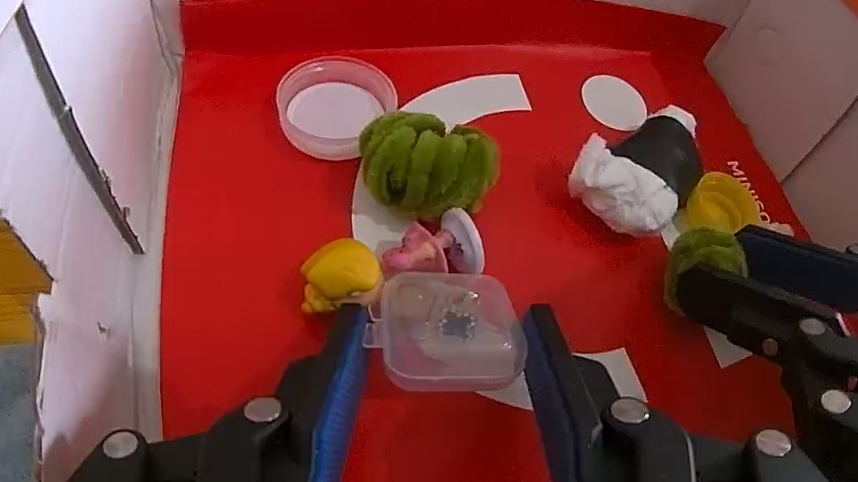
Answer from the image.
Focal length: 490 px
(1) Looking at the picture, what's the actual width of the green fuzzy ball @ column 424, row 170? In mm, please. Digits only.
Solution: 40
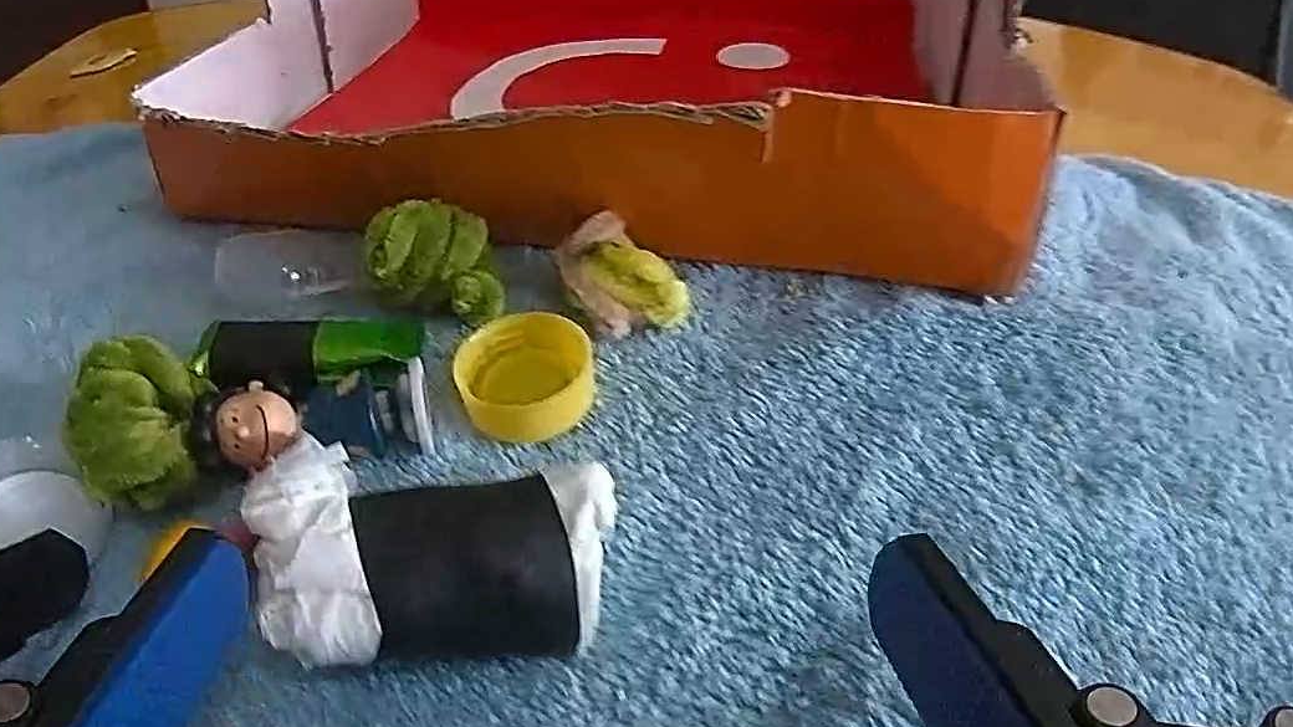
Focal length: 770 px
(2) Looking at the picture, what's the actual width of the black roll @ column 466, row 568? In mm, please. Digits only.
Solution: 34
